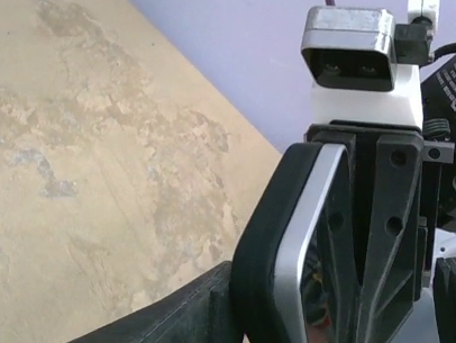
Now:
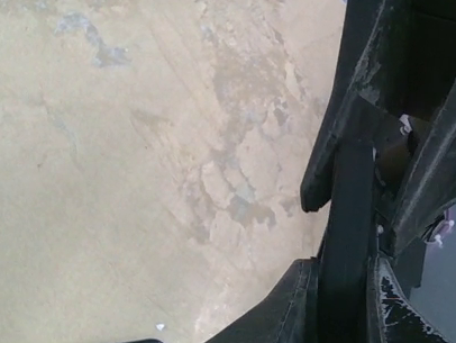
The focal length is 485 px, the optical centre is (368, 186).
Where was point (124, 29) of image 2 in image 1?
[75, 166]
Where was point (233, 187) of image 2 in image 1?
hidden
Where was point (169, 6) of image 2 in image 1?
[120, 148]
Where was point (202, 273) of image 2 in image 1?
out of view
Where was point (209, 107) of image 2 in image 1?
[146, 239]
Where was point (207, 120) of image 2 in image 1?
[143, 252]
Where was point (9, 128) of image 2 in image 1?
out of view
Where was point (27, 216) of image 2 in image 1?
out of view
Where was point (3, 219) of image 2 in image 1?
out of view
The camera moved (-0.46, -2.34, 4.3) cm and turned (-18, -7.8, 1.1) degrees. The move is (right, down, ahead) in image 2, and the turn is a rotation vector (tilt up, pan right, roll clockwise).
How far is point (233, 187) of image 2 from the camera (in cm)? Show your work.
In image 1: hidden, so can't triangulate
Estimated depth ≈ 43.0 cm
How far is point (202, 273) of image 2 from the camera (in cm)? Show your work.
In image 1: out of view, so can't triangulate
Estimated depth ≈ 37.8 cm
